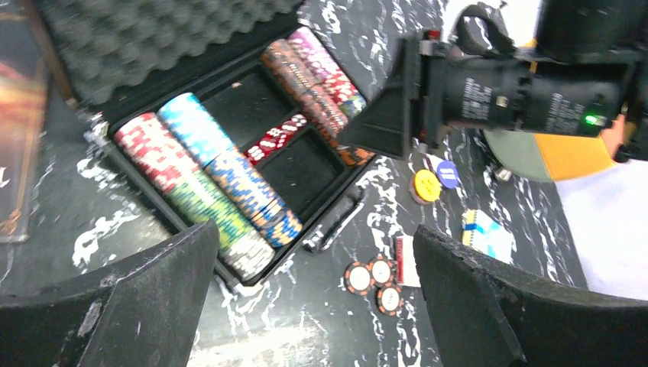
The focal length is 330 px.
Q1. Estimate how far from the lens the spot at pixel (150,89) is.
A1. about 0.306 metres

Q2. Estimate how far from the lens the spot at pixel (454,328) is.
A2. about 0.102 metres

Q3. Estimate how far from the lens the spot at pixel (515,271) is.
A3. about 0.087 metres

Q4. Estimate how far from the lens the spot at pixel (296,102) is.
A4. about 0.402 metres

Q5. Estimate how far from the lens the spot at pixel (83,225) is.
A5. about 0.288 metres

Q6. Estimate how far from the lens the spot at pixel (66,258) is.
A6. about 0.276 metres

